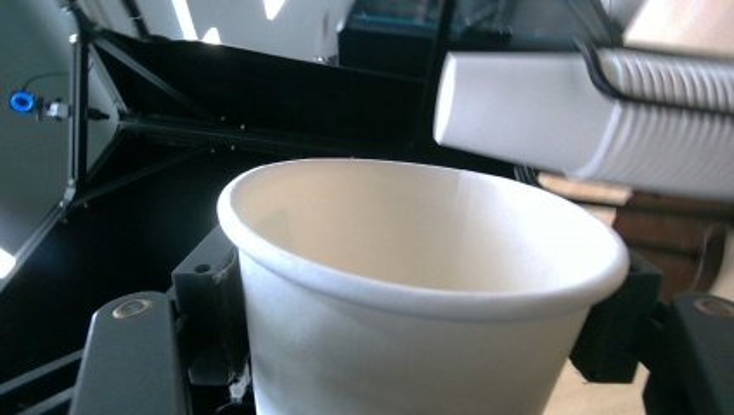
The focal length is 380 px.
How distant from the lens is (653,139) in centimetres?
19.8

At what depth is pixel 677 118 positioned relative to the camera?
0.192m

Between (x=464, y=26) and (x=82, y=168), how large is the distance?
1569mm

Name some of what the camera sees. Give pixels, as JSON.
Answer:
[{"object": "cup", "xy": [416, 286]}]

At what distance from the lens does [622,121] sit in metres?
0.196

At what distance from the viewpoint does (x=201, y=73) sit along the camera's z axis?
55.72 inches

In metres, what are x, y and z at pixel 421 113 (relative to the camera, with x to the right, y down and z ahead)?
(0.203, -0.342, 1.371)

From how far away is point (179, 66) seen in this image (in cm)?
140.9

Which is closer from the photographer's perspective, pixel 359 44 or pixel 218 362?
pixel 218 362

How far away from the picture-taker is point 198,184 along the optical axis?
1.686 metres

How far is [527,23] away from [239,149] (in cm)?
130.7

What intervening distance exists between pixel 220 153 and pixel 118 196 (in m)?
0.462

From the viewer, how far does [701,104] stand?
0.593 ft

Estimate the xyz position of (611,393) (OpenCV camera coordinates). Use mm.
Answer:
(221, 167, 335)

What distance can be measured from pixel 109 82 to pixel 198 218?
2.096 feet

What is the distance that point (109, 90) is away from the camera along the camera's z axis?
4.928 ft

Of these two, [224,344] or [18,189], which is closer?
[224,344]

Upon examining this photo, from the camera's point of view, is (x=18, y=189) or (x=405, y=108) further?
(x=18, y=189)
